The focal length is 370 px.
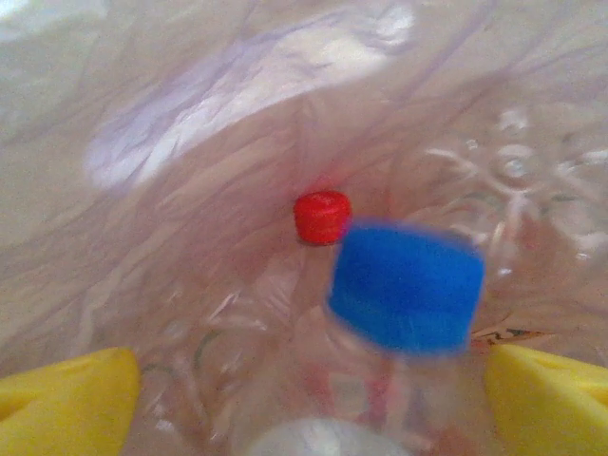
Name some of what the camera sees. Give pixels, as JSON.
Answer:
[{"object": "blue-capped bottle", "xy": [404, 299]}, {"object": "translucent pink bag", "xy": [190, 143]}]

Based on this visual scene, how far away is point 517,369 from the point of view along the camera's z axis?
0.262ft

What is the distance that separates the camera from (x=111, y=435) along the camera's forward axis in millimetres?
84

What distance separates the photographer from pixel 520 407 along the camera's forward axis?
8.0 centimetres

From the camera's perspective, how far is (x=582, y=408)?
63 mm

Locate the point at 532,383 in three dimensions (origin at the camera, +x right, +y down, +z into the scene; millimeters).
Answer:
(46, 32, 75)

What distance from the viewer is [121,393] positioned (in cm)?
8.8

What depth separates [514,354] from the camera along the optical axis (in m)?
0.083

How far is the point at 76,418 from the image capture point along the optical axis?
2.83 inches

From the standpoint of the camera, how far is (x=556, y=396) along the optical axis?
0.068 metres

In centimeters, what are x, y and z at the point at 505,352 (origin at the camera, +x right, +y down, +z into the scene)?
(4.6, 2.9, 8.6)
